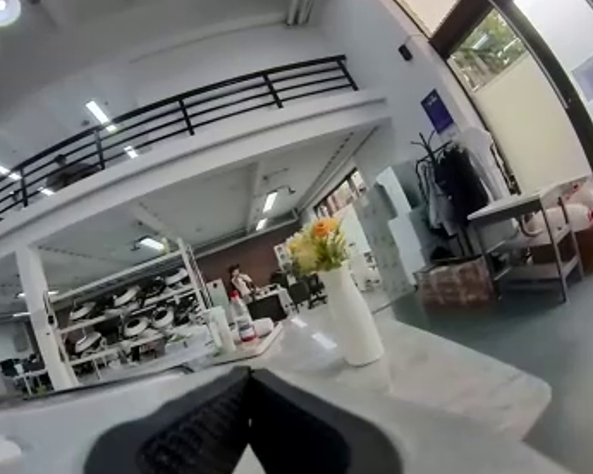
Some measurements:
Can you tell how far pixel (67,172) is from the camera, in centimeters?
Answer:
Its depth is about 418.2 cm.
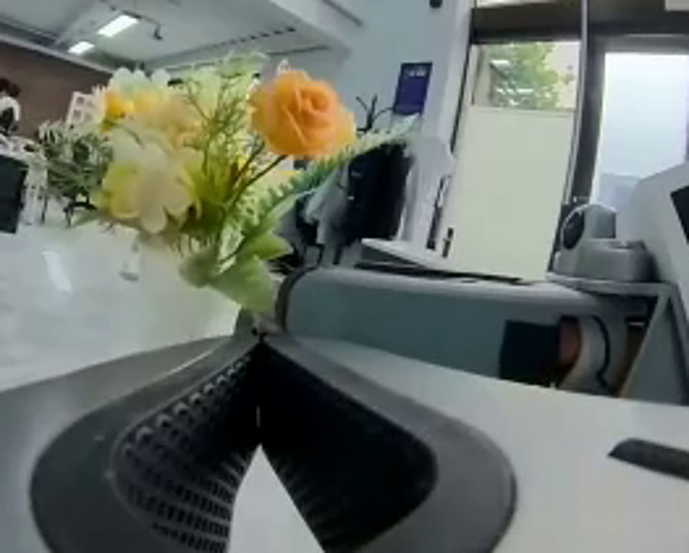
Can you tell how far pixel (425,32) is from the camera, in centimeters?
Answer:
Its depth is about 415.5 cm.
